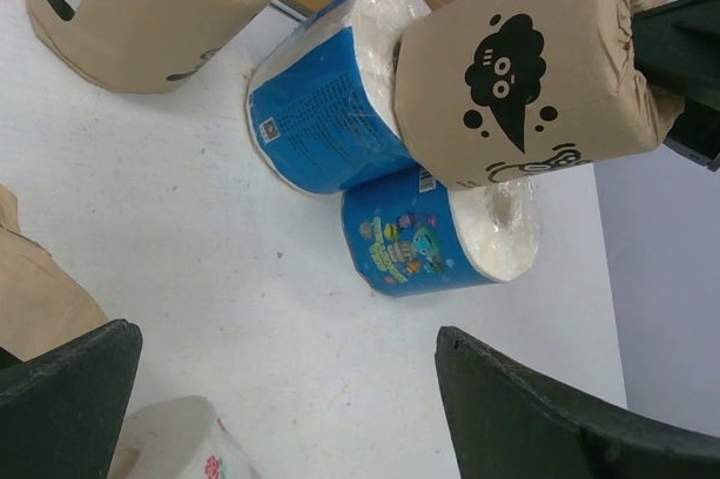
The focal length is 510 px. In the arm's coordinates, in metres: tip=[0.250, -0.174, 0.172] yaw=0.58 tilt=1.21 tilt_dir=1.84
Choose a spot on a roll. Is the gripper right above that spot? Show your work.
Roll: at (324, 129)
Going straight down, the gripper lands at: (101, 355)
Error right in the image ~ 0.097 m
Error up in the image ~ 0.136 m
Image right, in the arm's axes = (cos(yaw), sin(yaw)) = (cos(0.58), sin(0.58)) = (0.836, 0.548)
Image up, in the arm's axes = (-sin(yaw), cos(yaw)) = (-0.548, 0.836)
Move = error right * image right + error up * image up = 0.097 * (0.836, 0.548) + 0.136 * (-0.548, 0.836) = (0.007, 0.167) m
Goal = tip + move = (0.250, -0.174) + (0.007, 0.167) = (0.257, -0.007) m
Distance to move = sqrt(0.007**2 + 0.167**2) = 0.167 m
Lined up (within 0.02 m)? 0.167 >= 0.02, so no
